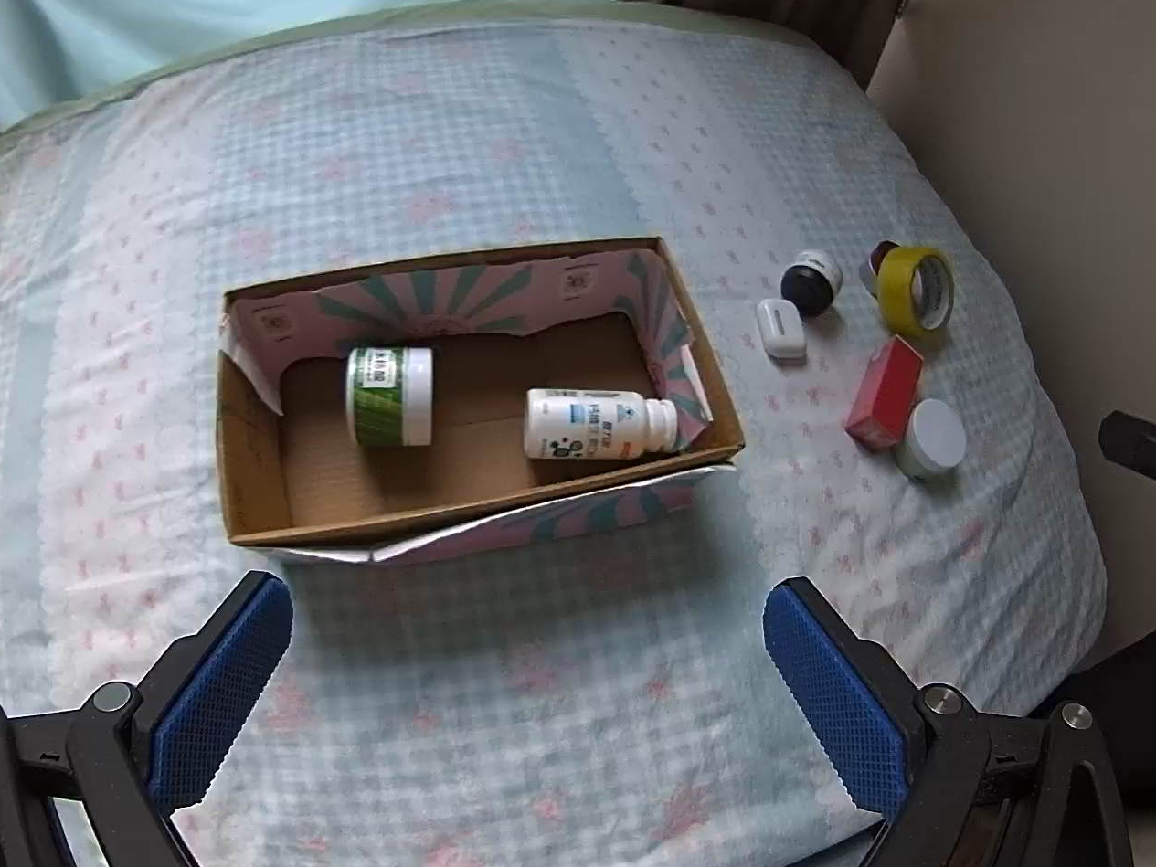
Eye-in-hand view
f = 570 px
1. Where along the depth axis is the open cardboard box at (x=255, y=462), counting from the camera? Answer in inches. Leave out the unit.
13.3
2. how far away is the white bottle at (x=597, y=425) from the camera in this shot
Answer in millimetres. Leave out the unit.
384
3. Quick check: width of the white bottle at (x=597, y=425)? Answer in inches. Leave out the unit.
1.9
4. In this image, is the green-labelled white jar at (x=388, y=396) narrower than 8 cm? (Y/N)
Y
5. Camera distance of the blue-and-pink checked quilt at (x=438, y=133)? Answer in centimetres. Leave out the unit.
53.2
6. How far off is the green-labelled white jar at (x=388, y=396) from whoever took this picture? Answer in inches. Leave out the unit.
14.0
